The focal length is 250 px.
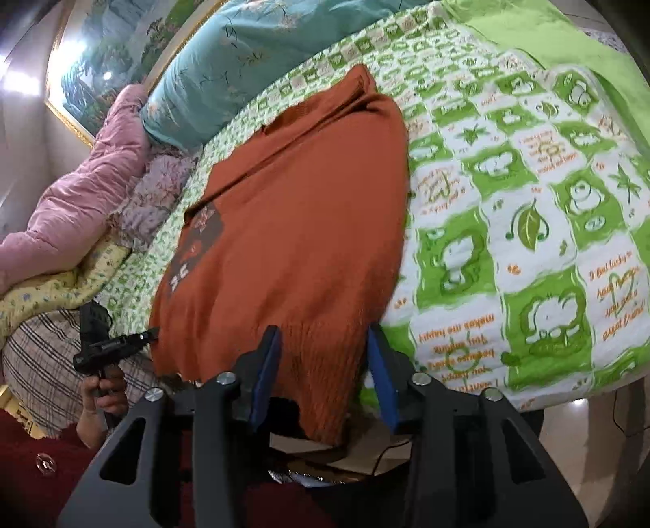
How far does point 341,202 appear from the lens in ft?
0.585

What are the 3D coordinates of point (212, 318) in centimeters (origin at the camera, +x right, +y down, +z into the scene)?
(-10.5, 4.6, 22.0)

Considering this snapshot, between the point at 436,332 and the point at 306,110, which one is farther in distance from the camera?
the point at 306,110

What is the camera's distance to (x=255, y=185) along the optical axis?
0.335 meters

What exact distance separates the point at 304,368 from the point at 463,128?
189 millimetres

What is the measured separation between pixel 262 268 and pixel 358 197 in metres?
0.096

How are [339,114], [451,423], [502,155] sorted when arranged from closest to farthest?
[451,423] < [502,155] < [339,114]

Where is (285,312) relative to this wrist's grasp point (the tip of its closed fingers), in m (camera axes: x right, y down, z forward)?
(-0.023, -0.011, 0.016)

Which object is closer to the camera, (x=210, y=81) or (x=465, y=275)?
(x=465, y=275)

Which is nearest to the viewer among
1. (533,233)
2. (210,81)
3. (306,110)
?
(533,233)

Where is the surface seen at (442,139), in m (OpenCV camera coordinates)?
(0.085, -0.092, 0.145)

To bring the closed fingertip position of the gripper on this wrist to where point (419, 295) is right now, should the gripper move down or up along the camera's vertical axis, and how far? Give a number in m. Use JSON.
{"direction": "up", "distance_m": 0.025}

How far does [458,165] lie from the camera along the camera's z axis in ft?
0.406

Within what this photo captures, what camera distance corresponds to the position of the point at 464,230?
4.07 inches

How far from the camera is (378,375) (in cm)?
9.1

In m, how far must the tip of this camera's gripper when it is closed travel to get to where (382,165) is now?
0.121

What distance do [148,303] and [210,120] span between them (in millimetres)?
598

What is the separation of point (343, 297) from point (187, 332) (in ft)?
0.716

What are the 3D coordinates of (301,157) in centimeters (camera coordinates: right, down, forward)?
(-2.7, -13.9, 28.8)

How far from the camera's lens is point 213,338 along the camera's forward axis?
0.656ft

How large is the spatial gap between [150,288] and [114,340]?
17.0 centimetres

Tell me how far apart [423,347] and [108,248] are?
94.4 centimetres

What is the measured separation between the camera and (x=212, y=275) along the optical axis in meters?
0.263

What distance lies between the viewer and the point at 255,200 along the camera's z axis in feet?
1.003

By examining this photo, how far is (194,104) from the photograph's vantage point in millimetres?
587

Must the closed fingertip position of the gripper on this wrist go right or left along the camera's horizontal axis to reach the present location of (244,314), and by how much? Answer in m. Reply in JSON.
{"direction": "left", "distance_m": 0.059}
